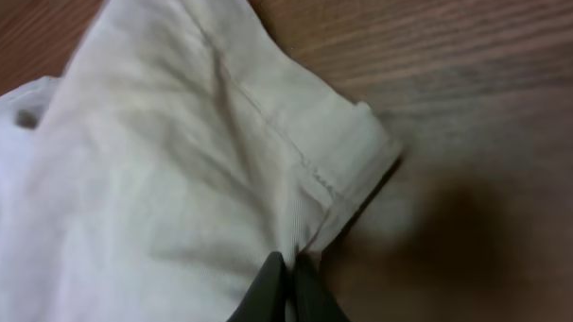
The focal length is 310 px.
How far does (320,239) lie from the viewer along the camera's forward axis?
0.127 meters

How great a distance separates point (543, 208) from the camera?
0.098 metres

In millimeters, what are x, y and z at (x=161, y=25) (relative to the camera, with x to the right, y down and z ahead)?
(-68, -74, 165)

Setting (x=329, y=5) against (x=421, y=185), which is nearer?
(x=421, y=185)

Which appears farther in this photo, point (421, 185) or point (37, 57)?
point (37, 57)

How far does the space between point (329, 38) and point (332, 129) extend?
4.1 centimetres

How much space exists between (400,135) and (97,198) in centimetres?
17.0

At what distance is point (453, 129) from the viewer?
11.1 centimetres

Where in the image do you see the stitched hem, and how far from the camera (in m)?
(348, 168), 0.126 m

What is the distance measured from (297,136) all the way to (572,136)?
9.5 centimetres

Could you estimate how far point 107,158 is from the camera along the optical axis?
0.582 feet

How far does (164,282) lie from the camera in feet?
0.512

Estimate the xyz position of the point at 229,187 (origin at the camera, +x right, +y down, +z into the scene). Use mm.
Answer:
(-27, 13, 146)

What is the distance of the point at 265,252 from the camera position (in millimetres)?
135

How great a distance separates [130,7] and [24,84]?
130 mm

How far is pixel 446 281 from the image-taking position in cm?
10.7

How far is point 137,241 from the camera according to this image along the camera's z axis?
0.542 feet

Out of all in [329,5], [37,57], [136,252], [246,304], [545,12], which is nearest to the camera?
[246,304]
